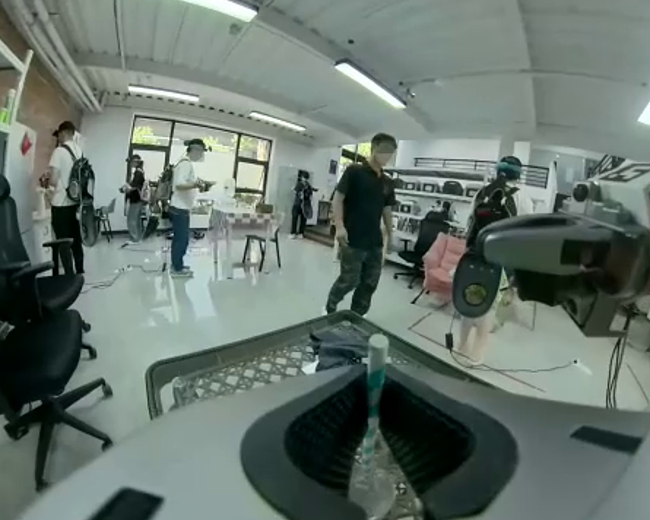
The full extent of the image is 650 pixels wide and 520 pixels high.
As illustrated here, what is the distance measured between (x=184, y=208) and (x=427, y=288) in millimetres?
2955

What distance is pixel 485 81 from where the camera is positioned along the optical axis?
1.728m

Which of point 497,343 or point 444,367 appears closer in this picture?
point 444,367

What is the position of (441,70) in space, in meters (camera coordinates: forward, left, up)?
(1.891, -1.268, 2.293)

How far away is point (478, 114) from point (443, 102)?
0.619m

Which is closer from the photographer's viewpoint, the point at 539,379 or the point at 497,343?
the point at 539,379

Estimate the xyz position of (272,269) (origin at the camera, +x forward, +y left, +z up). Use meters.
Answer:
(3.198, 0.755, -0.135)

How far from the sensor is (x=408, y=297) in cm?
257.2

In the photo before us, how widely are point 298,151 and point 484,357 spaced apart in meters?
5.819

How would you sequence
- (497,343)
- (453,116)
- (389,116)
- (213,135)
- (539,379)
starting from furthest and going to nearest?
(213,135), (389,116), (453,116), (497,343), (539,379)

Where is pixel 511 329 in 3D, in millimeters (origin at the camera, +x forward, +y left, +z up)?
(1855, -2061, -808)

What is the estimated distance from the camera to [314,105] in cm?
375.5

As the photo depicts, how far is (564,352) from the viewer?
4.389 feet

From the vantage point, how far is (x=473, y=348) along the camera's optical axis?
1.416m

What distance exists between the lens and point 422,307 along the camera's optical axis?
7.629 feet

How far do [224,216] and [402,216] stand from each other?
9.485ft

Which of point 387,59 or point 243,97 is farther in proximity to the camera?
point 243,97

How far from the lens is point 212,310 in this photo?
6.665ft

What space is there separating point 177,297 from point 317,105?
3.887m

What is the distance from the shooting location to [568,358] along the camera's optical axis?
49.05 inches

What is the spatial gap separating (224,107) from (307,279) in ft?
14.565

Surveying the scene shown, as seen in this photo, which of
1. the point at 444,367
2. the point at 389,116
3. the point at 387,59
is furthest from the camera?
the point at 389,116

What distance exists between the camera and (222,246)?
11.034 ft
